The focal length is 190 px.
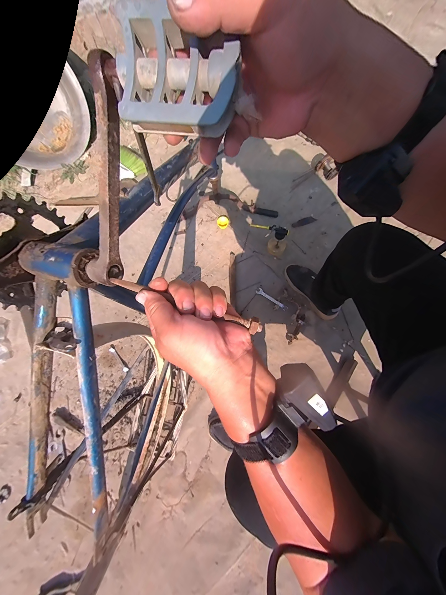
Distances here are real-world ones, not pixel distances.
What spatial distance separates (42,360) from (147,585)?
0.89 meters

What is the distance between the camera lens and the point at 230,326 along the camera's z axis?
7.71 inches

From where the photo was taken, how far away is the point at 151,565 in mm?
611

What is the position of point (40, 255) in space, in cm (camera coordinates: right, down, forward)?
(-19.6, -4.5, 20.3)

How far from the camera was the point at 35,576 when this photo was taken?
60.1cm

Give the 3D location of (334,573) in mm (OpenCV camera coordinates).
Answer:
(96, 238, 163)

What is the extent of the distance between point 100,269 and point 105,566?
0.81 metres

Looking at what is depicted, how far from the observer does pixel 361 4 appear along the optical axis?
4.543 ft

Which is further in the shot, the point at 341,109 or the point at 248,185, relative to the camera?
the point at 248,185

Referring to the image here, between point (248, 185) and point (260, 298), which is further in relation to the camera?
point (248, 185)

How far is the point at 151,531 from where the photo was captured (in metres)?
0.63

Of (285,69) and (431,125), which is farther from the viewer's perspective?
(431,125)

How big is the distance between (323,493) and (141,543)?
0.85m

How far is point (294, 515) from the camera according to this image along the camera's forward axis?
0.561 ft

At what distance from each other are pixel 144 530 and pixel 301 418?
0.86 metres

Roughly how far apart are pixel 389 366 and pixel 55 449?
1.07 meters

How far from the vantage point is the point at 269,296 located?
797mm

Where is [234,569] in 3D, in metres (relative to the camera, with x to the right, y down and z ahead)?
(0.035, 0.830, 0.578)

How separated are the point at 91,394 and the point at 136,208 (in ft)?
0.92

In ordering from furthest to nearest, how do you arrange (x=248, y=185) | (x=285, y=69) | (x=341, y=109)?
(x=248, y=185), (x=341, y=109), (x=285, y=69)

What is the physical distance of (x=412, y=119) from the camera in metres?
0.15

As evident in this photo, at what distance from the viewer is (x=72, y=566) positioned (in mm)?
597

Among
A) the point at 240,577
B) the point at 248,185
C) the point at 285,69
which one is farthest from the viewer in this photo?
the point at 248,185
